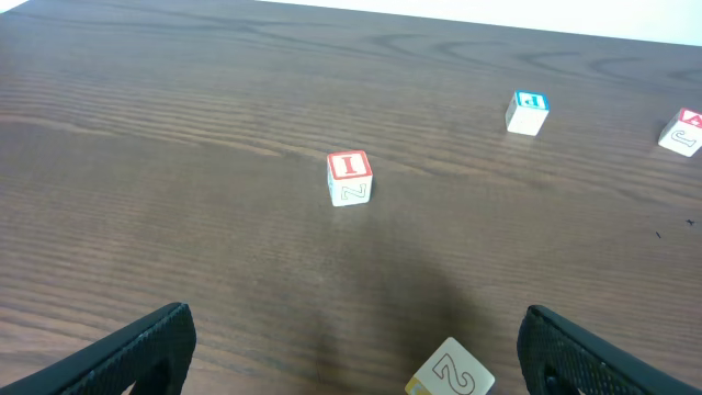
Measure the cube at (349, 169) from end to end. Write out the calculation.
Physical span: about 4.1 cm
Opposite edges: (347, 151), (353, 203)
Span in pixels = sqrt((353 - 347)^2 + (203 - 151)^2) = 52 px
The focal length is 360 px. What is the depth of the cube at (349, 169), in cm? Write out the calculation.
Depth = focal length * physical span / span in pixels = 360 * 4.1 / 52 = 28.4 cm
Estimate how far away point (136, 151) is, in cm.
31.3
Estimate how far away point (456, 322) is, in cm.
22.6
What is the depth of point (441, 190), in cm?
30.1
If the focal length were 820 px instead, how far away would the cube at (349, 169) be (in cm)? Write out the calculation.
Depth = focal length * physical span / span in pixels = 820 * 4.1 / 52 = 64.7 cm
